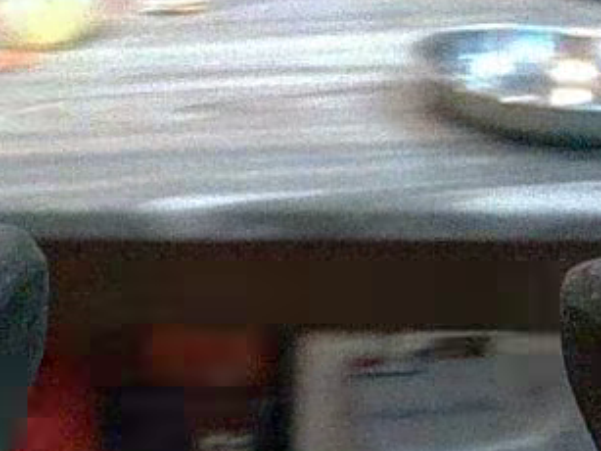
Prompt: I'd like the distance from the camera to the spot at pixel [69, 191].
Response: about 35.3 centimeters

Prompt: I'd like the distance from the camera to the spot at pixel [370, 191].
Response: about 36.5 centimeters

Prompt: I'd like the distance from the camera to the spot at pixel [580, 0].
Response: about 72.0 centimeters

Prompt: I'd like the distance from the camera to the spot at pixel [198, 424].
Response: about 102.0 centimeters

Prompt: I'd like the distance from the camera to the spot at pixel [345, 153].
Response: about 39.9 centimeters

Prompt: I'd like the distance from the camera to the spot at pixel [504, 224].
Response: about 36.0 centimeters

